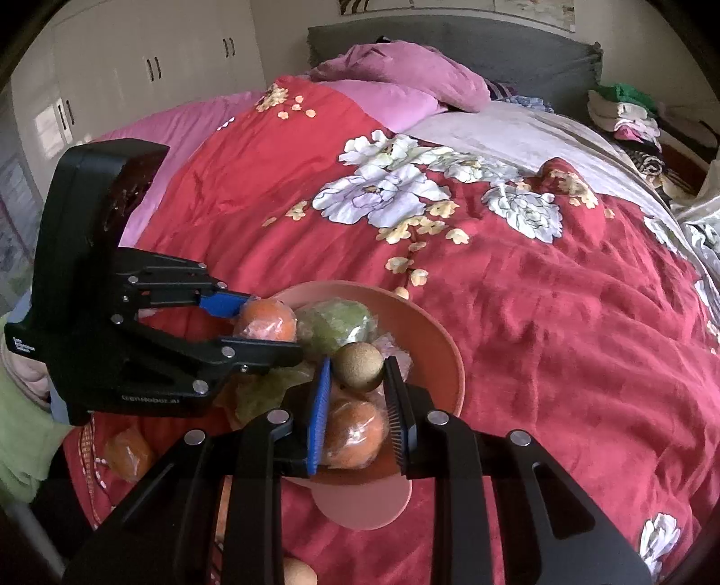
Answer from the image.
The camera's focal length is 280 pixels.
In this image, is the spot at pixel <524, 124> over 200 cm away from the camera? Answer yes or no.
No.
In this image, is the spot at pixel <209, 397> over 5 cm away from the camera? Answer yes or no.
Yes.
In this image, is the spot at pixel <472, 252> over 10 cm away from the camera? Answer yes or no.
Yes.
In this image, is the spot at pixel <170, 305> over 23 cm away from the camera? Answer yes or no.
No.
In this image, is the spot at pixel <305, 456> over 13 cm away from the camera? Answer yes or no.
No.
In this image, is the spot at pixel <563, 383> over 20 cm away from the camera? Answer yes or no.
No.
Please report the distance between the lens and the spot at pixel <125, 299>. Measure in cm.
11.1 cm.
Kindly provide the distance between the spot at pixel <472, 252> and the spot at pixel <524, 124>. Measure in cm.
84.4 cm.
